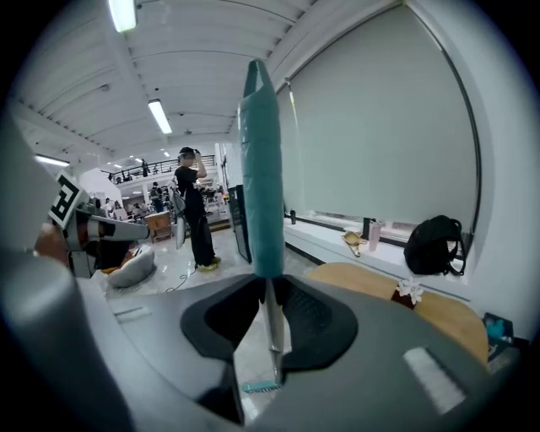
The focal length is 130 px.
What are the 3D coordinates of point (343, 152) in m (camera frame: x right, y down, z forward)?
(0.694, -0.600, 1.064)

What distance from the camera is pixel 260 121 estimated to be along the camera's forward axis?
0.198ft

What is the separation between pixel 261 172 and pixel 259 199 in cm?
1.5

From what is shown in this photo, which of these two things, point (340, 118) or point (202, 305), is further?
point (340, 118)

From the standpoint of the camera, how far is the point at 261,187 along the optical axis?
7.1 cm

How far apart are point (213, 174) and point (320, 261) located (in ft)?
20.863

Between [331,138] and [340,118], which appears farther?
[331,138]

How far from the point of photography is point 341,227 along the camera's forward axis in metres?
1.385

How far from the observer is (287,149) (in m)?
1.791

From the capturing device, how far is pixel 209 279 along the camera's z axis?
138.0 cm

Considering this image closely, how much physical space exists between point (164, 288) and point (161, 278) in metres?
0.320

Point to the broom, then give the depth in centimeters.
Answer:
(262, 170), 6.8 centimeters

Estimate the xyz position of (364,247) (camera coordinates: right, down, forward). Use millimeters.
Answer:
(816, 297, 965)

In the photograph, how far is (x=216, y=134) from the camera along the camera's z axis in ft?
10.778

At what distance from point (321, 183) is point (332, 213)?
14.22 inches

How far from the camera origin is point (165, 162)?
3.882 meters

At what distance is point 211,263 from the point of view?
162.7cm
